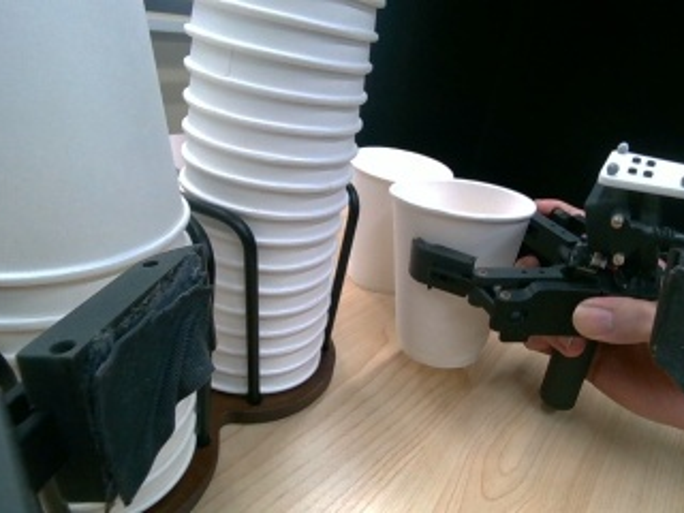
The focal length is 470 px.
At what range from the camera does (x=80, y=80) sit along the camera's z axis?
13.0cm

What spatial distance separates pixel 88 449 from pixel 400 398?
0.258 m

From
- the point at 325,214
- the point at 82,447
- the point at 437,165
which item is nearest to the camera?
the point at 82,447

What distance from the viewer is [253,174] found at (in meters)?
0.211

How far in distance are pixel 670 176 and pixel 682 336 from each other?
0.168 metres

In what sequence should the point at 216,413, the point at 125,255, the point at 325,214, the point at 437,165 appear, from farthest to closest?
the point at 437,165 > the point at 216,413 > the point at 325,214 > the point at 125,255

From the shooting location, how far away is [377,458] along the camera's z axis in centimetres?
26.1

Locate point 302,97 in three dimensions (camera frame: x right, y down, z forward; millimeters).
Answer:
(-16, -67, 196)

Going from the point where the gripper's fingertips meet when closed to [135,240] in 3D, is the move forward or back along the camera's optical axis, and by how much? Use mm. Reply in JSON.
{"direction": "forward", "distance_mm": 41}

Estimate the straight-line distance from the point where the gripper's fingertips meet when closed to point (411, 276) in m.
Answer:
0.175

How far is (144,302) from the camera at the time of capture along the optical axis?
76 mm

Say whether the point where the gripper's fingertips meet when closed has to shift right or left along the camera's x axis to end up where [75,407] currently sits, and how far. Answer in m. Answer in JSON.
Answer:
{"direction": "left", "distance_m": 0.055}

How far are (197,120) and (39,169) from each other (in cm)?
9.3

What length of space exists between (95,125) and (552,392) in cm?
28.2

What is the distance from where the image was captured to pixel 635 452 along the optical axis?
28.3 centimetres

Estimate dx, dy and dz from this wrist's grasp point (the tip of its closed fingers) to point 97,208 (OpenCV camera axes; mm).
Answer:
(-91, -22, 30)

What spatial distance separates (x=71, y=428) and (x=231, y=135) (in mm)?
160

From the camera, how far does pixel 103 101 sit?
5.35 inches

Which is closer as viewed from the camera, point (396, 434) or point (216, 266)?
point (216, 266)

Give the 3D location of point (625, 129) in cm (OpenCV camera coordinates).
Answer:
(42.5, -19.1, 65.6)

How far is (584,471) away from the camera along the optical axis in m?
0.268

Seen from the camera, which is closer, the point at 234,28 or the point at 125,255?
the point at 125,255

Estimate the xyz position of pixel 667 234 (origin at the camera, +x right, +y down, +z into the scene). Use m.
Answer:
(0.162, -0.011, 0.216)

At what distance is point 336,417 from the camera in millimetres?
283

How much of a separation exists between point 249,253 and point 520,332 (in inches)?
5.51

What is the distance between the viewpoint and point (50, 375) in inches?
2.45

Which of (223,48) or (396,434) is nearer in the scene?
(223,48)
